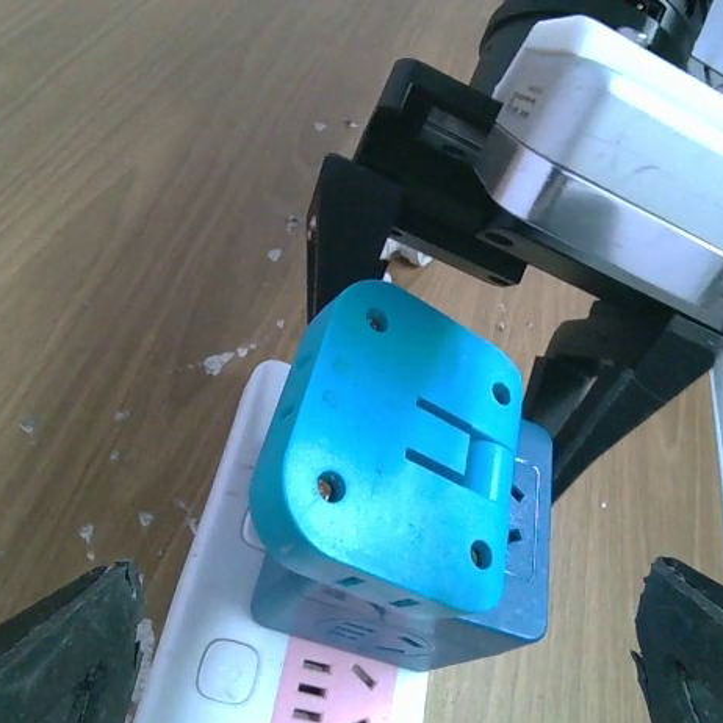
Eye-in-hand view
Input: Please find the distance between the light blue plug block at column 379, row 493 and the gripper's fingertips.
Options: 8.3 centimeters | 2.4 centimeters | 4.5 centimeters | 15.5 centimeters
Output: 2.4 centimeters
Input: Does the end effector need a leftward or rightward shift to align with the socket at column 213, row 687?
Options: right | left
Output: left
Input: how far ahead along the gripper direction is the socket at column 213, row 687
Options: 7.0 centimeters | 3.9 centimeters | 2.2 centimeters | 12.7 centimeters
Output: 3.9 centimeters
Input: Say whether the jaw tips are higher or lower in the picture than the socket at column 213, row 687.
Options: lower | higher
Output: higher
